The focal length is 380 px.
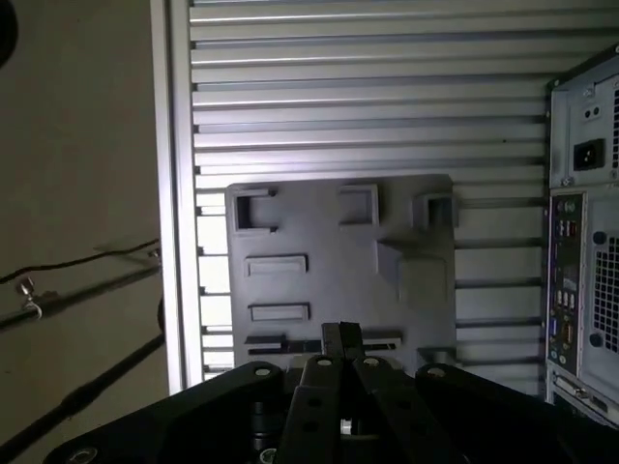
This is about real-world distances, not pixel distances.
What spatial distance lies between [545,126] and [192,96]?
34.0cm

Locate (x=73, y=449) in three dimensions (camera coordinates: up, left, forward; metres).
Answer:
(-0.044, 0.048, 0.077)

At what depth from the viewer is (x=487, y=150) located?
1.199ft

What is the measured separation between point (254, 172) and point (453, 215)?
0.613 ft

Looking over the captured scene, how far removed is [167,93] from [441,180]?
275 millimetres

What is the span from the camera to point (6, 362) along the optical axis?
119.8cm

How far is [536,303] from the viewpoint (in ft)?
1.23

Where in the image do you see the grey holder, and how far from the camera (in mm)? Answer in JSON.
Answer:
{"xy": [329, 280], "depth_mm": 368}

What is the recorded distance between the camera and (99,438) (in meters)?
0.08

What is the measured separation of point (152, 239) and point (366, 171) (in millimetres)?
963

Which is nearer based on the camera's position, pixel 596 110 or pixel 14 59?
pixel 596 110

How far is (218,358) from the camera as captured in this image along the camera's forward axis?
381 mm

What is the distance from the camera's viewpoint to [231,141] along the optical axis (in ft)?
1.21

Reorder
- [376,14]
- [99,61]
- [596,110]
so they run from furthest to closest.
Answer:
[99,61] → [376,14] → [596,110]

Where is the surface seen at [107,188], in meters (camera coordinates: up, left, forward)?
(0.147, 0.617, 1.159)

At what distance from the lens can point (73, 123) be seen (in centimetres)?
115.0

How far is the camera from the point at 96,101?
114.4 cm

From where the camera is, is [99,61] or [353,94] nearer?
[353,94]
